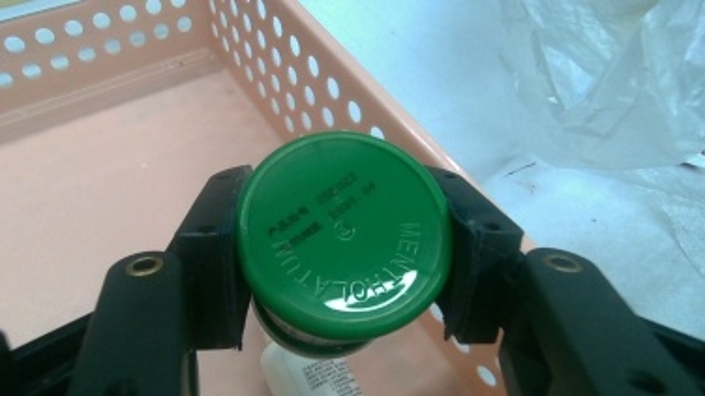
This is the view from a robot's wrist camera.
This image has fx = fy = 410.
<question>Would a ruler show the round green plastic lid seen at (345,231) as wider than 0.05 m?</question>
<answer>No</answer>
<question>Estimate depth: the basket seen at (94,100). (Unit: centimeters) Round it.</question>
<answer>The camera is 24 cm from the basket seen at (94,100).</answer>
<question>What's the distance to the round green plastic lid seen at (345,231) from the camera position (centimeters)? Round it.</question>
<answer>Maybe 7 cm.</answer>
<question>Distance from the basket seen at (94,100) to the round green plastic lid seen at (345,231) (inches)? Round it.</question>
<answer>The distance is about 9 in.</answer>
